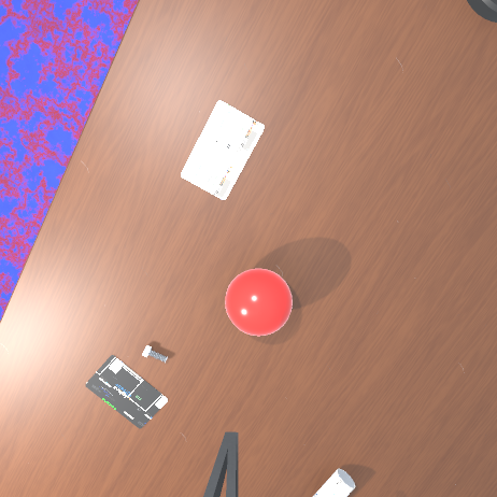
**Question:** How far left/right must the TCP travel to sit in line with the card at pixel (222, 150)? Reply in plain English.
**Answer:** For the card at pixel (222, 150): 5.6 cm to the left.

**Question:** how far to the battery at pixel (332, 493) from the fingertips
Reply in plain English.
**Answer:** roughly 42.4 cm

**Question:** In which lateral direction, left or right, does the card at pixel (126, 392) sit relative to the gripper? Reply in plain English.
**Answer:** Left, that's it.

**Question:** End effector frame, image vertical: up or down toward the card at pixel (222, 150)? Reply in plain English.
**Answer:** Up in the wrist-cam view.

